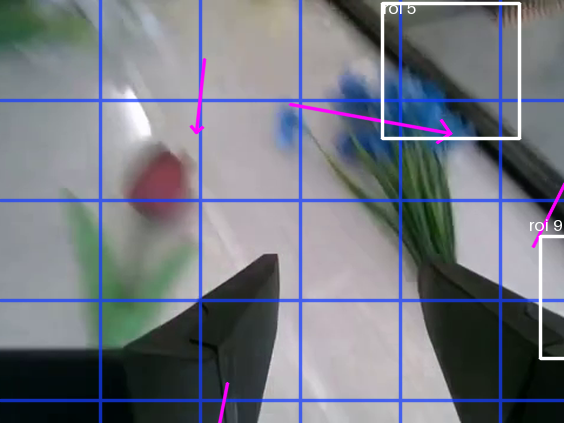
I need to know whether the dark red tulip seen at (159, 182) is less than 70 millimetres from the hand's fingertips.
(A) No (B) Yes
(A) No
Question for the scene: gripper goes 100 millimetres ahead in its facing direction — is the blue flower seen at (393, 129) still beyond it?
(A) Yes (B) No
(A) Yes
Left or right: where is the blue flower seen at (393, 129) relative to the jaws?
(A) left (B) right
(B) right
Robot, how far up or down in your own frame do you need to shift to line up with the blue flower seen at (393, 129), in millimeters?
Up 10 millimetres.
